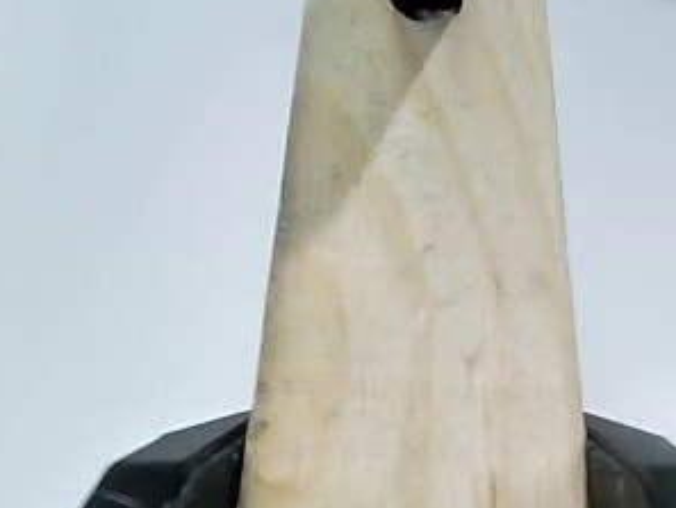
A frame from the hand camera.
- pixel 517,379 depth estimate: 85 mm
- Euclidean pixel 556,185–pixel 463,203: 15 mm
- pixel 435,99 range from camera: 110 mm
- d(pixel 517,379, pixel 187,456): 41 mm
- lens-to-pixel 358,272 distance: 96 mm
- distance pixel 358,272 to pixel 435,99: 32 mm
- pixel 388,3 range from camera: 119 mm
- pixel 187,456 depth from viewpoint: 75 mm
